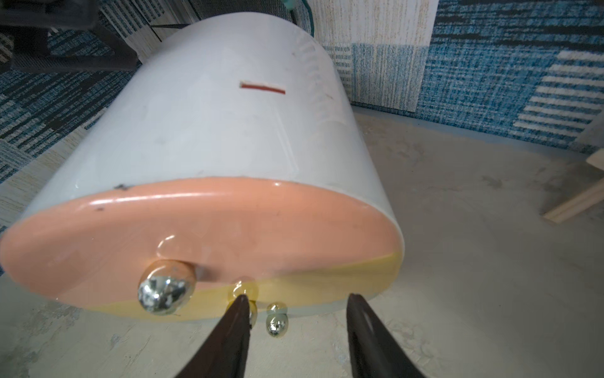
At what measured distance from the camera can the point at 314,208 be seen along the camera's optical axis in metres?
0.08

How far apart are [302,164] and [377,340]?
2.41 inches

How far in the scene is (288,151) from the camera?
0.09 metres

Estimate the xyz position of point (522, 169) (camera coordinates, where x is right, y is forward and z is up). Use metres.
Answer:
(0.310, 0.293, 0.023)

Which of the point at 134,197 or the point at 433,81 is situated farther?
the point at 433,81

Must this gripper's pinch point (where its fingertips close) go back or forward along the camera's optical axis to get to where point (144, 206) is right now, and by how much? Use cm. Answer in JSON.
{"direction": "back", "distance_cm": 2.4}

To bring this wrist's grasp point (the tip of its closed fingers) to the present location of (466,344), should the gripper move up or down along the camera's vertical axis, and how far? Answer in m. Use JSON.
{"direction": "down", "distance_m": 0.098}

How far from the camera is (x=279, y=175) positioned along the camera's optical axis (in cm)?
7.7

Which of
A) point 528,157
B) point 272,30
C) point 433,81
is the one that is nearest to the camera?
point 272,30

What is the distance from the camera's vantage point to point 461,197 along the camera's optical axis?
29.4 cm

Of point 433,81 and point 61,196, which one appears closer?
point 61,196

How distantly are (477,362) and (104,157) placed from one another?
32.7 cm

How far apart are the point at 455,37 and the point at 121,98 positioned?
0.40 meters

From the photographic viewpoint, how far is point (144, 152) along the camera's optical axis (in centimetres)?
8.1

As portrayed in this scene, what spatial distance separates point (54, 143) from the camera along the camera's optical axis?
50.2cm

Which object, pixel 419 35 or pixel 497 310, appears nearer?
pixel 497 310

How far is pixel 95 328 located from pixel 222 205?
1.449 feet

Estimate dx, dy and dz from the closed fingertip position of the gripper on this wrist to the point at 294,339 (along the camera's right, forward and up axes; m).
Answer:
(-0.005, 0.161, -0.120)

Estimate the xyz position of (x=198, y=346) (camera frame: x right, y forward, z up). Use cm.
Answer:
(-13.3, 27.9, -19.6)

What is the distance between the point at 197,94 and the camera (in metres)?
0.10

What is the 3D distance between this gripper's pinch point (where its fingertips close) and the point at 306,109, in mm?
91

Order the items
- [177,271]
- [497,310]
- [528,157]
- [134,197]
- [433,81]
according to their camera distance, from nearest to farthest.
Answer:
1. [134,197]
2. [177,271]
3. [497,310]
4. [528,157]
5. [433,81]

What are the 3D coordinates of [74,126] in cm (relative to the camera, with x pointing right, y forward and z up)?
(-54.9, 51.8, 13.9)

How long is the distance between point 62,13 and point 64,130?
59.1cm

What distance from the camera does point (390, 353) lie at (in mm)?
63

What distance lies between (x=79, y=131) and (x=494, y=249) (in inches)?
33.61

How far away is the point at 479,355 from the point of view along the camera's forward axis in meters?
0.21
